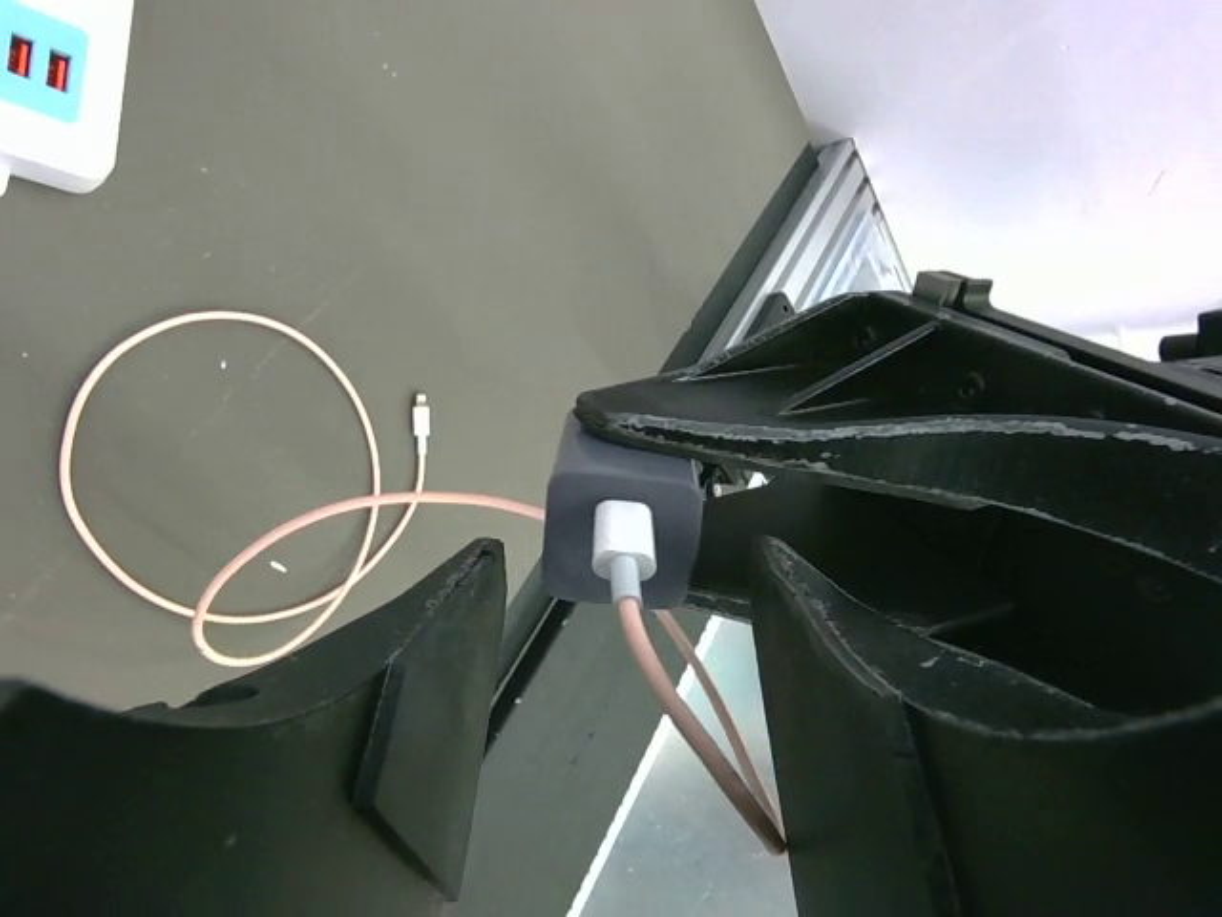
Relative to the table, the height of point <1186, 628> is 31.8 cm.
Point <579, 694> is 0.0 cm above the table.
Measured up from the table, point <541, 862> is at 0.0 cm.
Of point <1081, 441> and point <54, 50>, point <1081, 441> is higher.
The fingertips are 23.3 cm off the table.
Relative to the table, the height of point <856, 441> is 27.1 cm.
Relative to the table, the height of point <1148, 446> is 31.3 cm.
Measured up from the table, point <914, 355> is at 27.1 cm.
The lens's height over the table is 33.5 cm.
